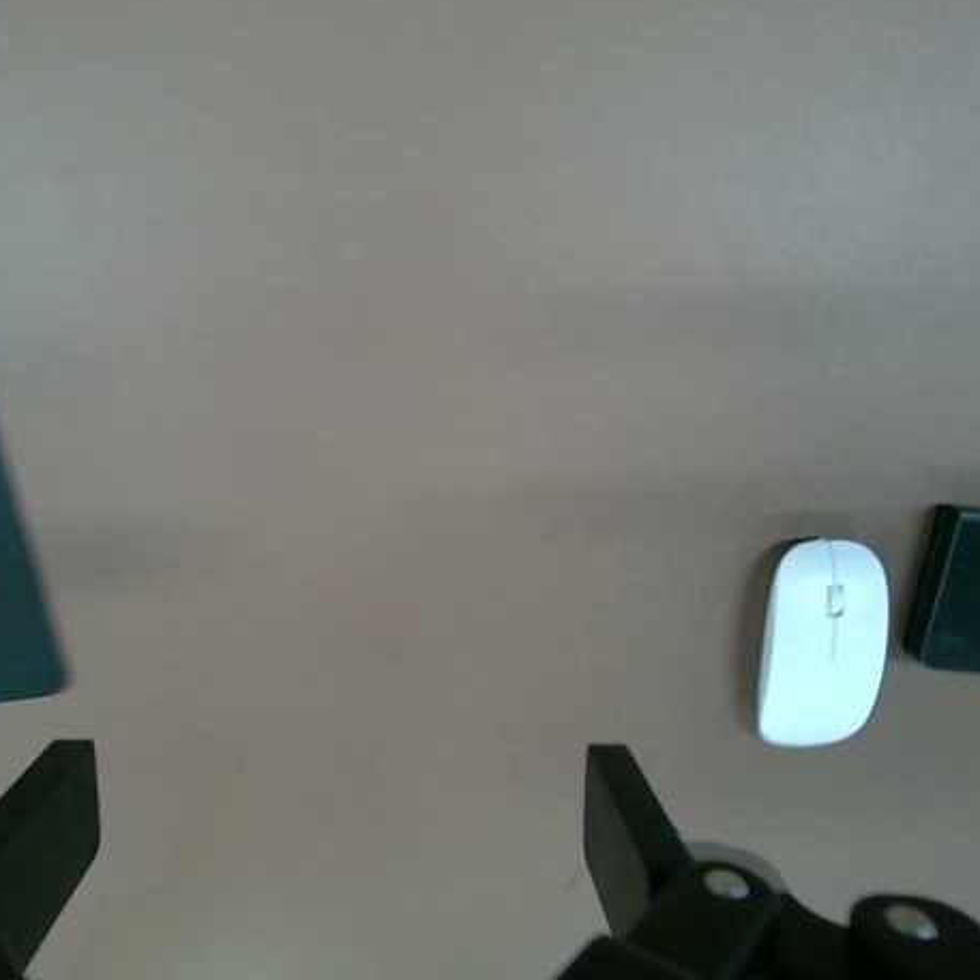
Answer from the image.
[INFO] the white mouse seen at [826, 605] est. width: 5.8 centimetres
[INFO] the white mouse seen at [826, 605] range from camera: 40.0 centimetres
